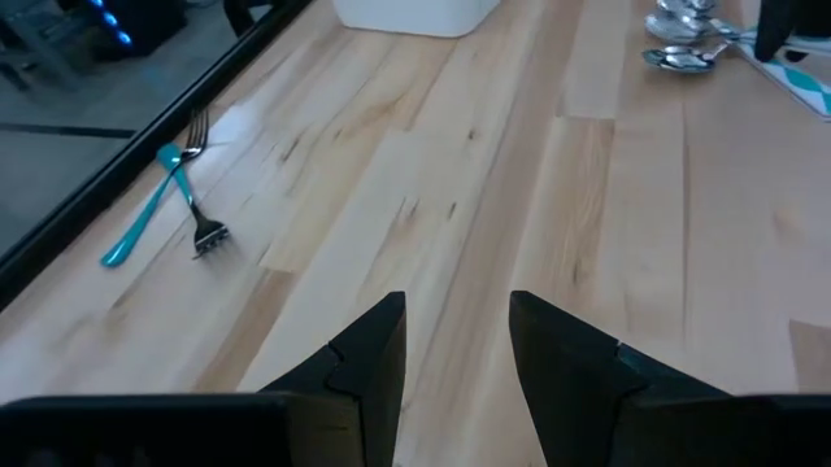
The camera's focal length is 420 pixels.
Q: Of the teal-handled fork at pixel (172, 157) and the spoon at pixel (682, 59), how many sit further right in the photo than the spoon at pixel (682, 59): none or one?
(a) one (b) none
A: b
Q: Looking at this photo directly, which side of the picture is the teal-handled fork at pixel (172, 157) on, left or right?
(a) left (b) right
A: a
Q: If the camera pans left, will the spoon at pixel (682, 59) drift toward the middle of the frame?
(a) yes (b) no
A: b
